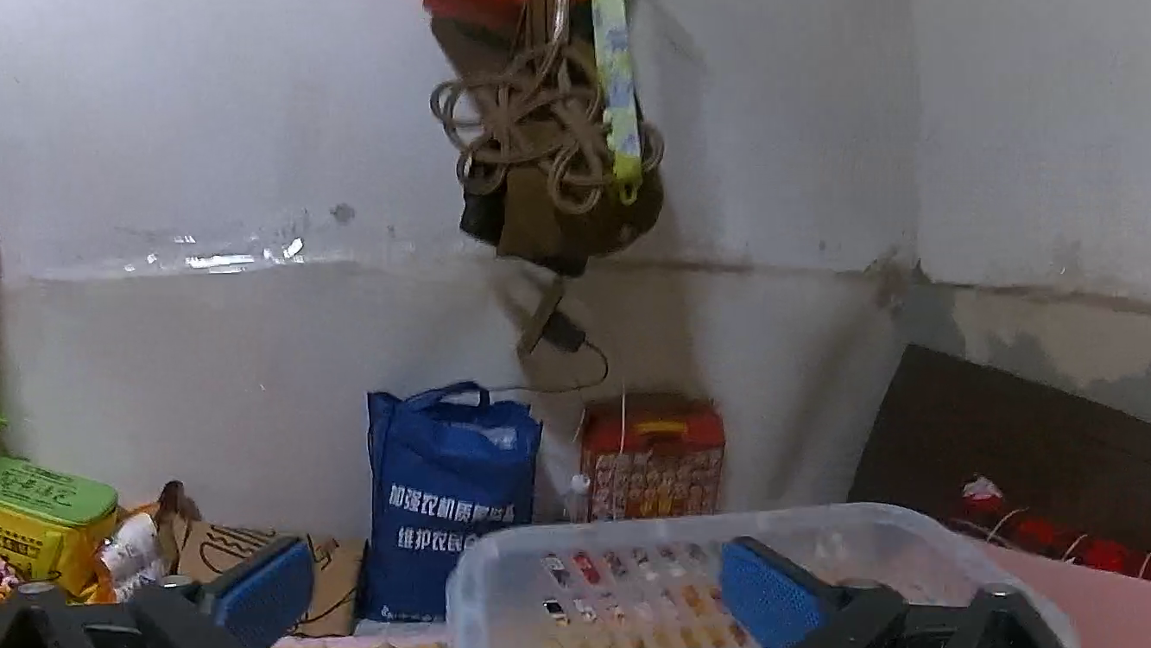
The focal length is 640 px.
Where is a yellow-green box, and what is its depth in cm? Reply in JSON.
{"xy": [36, 510], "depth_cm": 77.8}
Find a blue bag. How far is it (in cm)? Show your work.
Position in the image: (451, 475)
Edges: (371, 499), (534, 506)
Size in pixels = √((534 − 371)² + (506 − 499)²) = 163 px
Real size ≈ 24.9 cm
Distance = focal length × real size ÷ size in pixels = 640 × 24.9 ÷ 163 = 97.8 cm
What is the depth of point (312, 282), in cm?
95.2
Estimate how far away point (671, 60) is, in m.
1.002
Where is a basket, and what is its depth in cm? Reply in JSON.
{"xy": [688, 562], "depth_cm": 33.4}
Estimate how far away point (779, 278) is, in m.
1.153
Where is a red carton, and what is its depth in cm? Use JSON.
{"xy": [654, 466], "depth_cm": 112.3}
